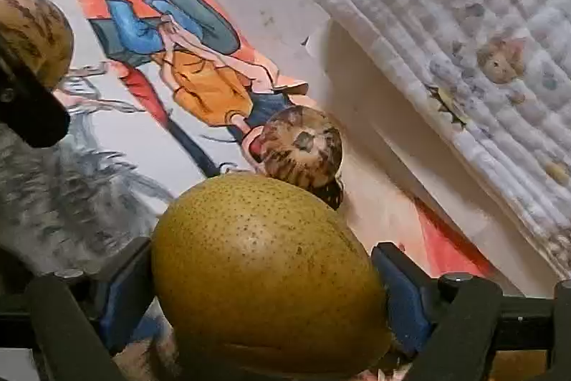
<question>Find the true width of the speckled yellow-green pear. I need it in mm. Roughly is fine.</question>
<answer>About 55 mm, judging by the image.</answer>
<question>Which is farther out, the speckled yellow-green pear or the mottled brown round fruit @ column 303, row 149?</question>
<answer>The mottled brown round fruit, it's more distant.</answer>
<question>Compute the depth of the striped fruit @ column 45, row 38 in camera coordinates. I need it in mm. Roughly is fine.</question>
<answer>The striped fruit @ column 45, row 38 sits about 172 mm away.</answer>
